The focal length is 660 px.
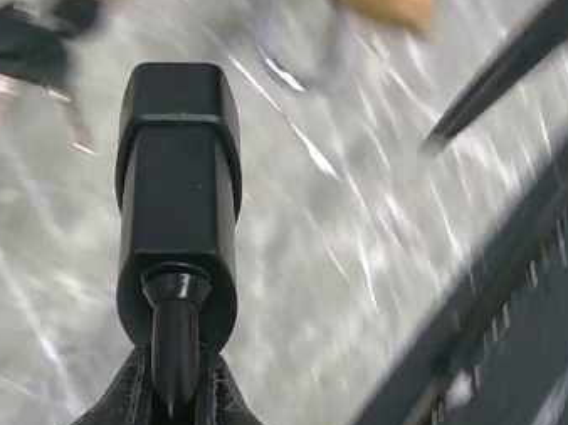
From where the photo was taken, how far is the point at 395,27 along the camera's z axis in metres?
0.432

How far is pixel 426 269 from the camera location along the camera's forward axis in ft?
1.347

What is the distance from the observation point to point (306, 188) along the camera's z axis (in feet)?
1.255

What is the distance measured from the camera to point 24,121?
1.039ft

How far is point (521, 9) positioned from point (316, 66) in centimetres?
17.7

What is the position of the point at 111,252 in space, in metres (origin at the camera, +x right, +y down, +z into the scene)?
(-0.086, 0.020, 0.323)

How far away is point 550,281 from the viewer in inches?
17.81

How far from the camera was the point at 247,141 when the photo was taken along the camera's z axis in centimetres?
37.1

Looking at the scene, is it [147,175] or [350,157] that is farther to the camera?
[350,157]

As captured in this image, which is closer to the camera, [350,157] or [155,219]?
[155,219]

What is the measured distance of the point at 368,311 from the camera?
0.385m

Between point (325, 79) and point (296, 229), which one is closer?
point (296, 229)

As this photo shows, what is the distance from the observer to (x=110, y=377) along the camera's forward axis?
310 mm

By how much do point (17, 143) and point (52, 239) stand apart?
49mm

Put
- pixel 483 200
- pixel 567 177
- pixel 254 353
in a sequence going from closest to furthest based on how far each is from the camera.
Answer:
pixel 254 353
pixel 483 200
pixel 567 177

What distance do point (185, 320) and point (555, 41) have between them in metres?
0.105

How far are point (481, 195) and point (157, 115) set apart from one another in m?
0.340

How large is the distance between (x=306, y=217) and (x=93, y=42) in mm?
148

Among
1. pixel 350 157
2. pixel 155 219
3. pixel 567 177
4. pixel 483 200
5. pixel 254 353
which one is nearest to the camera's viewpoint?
pixel 155 219

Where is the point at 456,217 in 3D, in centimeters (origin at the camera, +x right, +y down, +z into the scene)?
(10.7, 0.4, 42.9)

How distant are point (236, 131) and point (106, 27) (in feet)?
0.755

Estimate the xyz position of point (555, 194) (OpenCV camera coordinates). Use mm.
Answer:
(184, -11, 475)

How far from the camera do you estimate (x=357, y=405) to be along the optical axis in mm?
370
